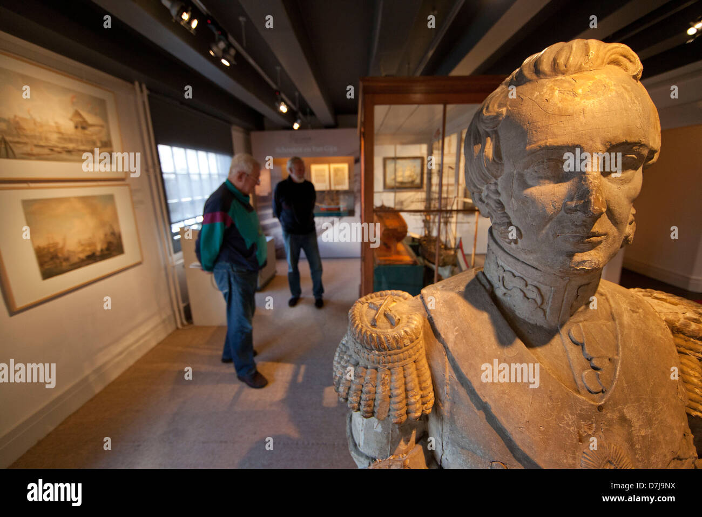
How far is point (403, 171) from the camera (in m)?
2.227
